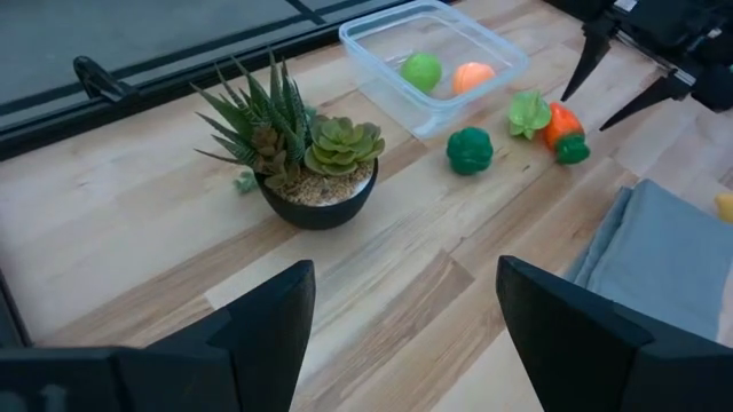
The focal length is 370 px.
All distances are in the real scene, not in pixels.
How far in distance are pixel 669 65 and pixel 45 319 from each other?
583 mm

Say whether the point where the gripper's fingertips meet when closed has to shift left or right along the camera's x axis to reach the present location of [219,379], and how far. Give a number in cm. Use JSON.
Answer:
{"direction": "left", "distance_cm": 3.3}

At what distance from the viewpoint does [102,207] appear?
0.324 m

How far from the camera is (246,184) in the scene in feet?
1.144

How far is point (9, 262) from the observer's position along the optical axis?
286mm

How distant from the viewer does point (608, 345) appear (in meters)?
0.061

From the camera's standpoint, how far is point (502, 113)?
47.0cm

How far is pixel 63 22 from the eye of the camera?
191.1 centimetres

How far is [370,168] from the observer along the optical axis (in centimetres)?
30.3

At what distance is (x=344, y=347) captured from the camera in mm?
280

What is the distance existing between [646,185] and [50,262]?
542 mm

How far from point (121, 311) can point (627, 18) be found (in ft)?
1.698

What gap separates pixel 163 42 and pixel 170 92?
1.893 meters

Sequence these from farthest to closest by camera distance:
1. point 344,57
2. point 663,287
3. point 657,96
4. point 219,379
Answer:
point 344,57, point 657,96, point 663,287, point 219,379

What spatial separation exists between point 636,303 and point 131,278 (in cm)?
41.8

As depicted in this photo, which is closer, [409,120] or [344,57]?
[409,120]

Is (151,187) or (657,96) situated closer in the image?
(151,187)

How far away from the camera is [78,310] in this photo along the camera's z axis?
27.2 centimetres

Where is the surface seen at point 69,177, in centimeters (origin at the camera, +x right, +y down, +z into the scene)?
(-27.6, -2.9, 33.7)

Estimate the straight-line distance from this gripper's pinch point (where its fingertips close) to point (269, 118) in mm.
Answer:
197

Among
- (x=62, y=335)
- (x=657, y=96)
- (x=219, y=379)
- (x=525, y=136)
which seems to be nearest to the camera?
(x=219, y=379)

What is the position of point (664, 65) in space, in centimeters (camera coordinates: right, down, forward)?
(29.5, -14.5, 36.8)

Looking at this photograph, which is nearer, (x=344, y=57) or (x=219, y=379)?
(x=219, y=379)

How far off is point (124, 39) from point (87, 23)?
242 millimetres

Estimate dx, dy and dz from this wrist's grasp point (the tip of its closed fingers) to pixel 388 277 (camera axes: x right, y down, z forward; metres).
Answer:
(0.006, 0.039, 0.209)

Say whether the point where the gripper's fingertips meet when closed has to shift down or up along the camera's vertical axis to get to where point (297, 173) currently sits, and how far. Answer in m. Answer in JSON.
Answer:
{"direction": "up", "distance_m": 0.047}

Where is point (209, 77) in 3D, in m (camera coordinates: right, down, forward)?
(-0.186, -0.153, 0.426)
